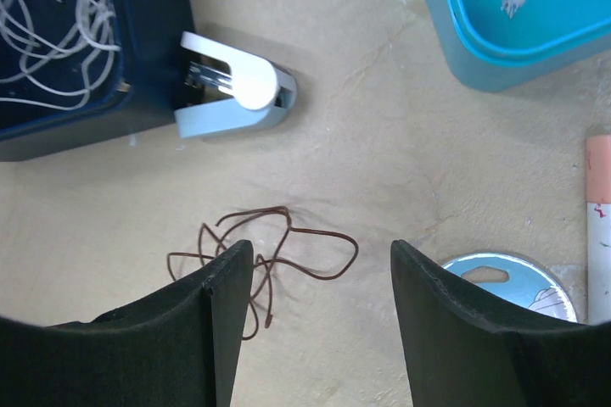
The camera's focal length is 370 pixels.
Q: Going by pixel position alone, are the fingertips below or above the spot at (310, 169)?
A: below
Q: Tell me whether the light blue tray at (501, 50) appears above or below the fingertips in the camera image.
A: above
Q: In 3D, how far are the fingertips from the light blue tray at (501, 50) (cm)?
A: 9.6
